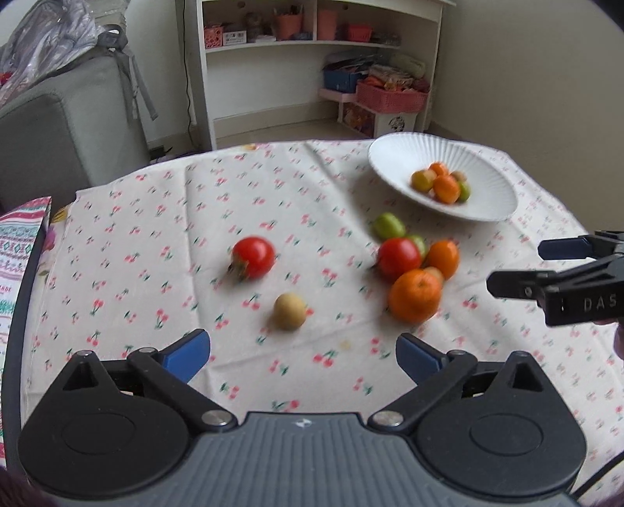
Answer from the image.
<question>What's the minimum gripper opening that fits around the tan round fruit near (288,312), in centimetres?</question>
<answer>2.5 cm.</answer>
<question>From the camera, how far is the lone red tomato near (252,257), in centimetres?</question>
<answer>23.9 cm.</answer>
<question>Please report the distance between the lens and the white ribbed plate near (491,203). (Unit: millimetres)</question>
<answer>313 mm.</answer>
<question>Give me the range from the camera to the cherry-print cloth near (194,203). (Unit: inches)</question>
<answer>12.8 in.</answer>
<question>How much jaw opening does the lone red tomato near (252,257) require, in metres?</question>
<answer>0.038 m.</answer>
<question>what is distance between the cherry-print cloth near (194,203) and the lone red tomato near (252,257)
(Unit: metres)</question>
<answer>0.141 m.</answer>
